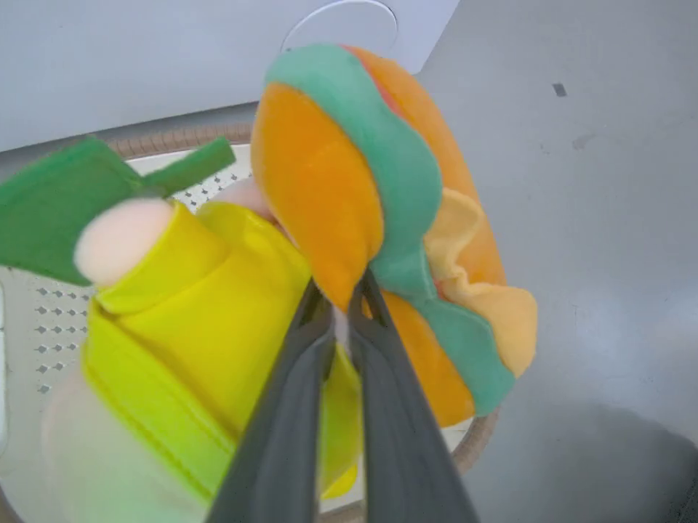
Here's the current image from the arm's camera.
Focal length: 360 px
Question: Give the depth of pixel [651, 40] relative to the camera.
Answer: The depth is 51.8 centimeters.

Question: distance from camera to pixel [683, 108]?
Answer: It's about 49.5 centimeters away.

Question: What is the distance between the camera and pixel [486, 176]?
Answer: Depth: 43.0 centimeters.

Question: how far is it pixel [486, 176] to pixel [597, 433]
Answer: Estimated: 31.0 centimeters.

